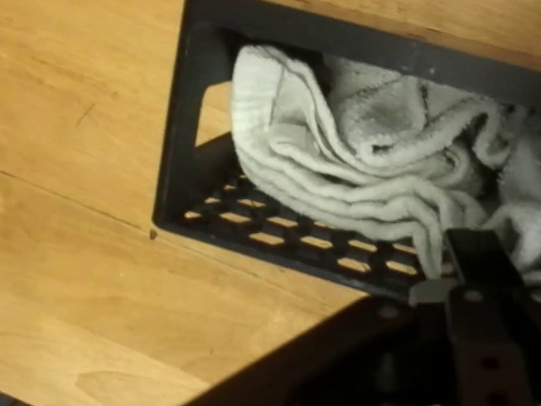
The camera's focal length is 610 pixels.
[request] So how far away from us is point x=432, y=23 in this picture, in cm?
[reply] around 28.3 centimetres
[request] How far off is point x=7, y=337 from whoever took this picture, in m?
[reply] around 0.418 metres
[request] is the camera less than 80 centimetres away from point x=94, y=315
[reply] yes
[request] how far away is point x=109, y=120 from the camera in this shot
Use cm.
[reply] around 35.2 centimetres
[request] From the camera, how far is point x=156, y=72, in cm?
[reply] around 33.5 centimetres
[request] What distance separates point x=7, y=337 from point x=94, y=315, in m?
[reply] around 0.066 metres
